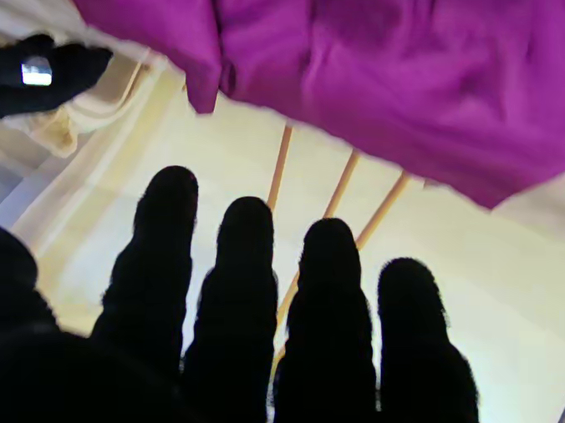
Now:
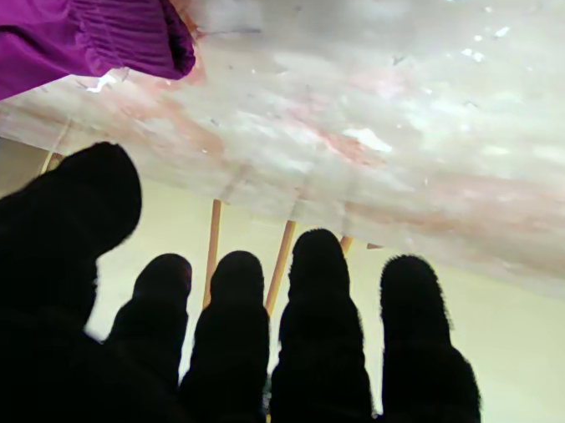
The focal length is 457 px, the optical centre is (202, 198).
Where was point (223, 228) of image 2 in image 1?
[291, 151]
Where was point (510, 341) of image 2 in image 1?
[543, 286]
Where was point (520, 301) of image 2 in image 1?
[563, 252]
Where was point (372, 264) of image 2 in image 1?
[429, 201]
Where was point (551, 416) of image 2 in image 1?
[564, 353]
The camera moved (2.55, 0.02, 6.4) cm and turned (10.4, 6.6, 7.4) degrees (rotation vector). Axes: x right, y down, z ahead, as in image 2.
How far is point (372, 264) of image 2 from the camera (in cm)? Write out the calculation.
In image 1: (429, 201)
Lens distortion: small
Corrected for the turn = (429, 201) rotated by (-10.4, -6.6, -7.4) degrees = (373, 257)
Parallax in y = 257 - 264 = -7 px, too small to triangulate
Estimated depth: about 51.4 cm
